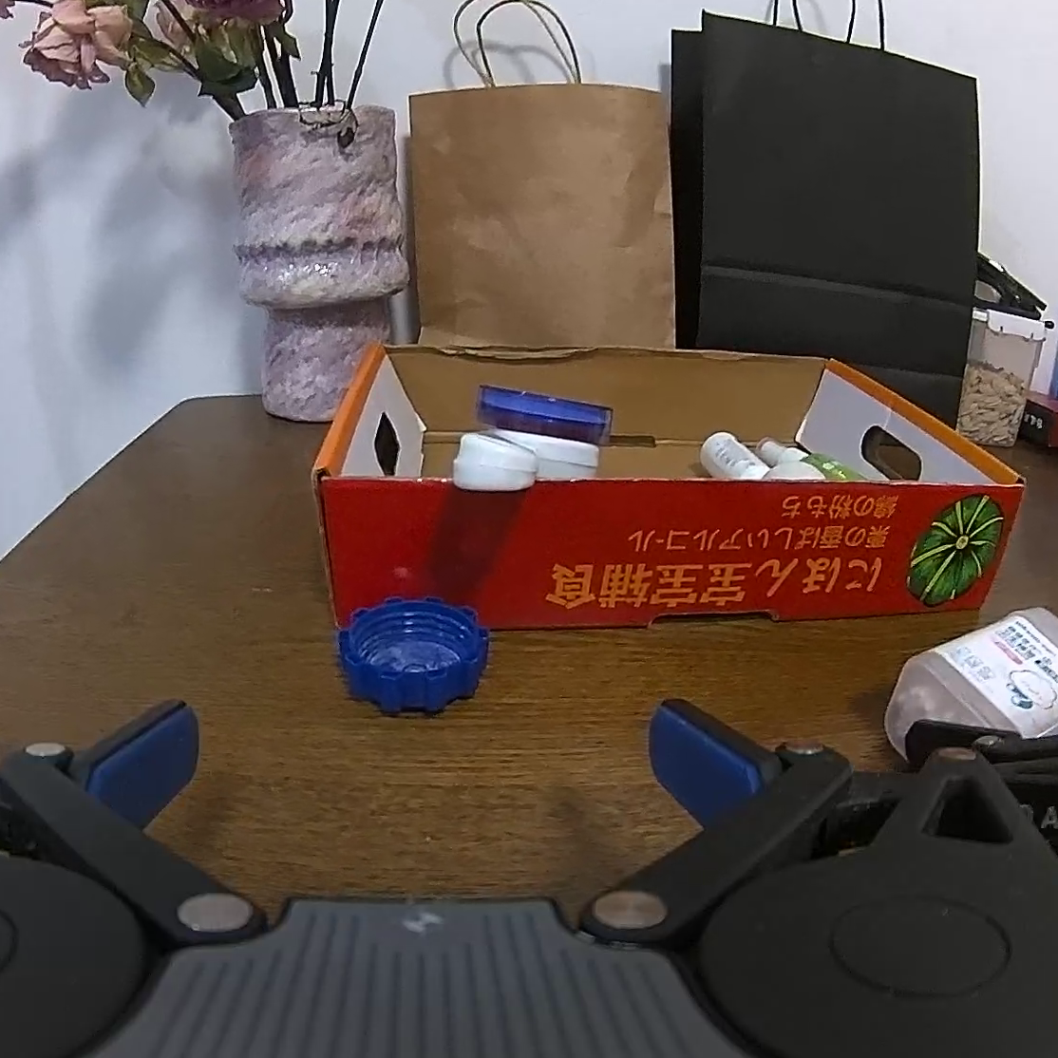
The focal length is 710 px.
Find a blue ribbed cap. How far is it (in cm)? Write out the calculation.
Pixel: (413, 655)
Opposite edges: (338, 656), (488, 656)
Size in pixels = 488 - 338 = 150 px
Real size: about 5.2 cm
Depth = focal length * real size / size in pixels = 710 * 5.2 / 150 = 24.6 cm
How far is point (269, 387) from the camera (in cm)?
54.5
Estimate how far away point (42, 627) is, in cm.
29.7
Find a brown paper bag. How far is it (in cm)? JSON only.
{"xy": [544, 212], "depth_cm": 49.1}
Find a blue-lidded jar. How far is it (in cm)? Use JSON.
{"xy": [544, 416], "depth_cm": 30.8}
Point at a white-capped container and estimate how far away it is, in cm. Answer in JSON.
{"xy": [494, 461], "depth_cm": 20.9}
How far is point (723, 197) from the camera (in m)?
0.433
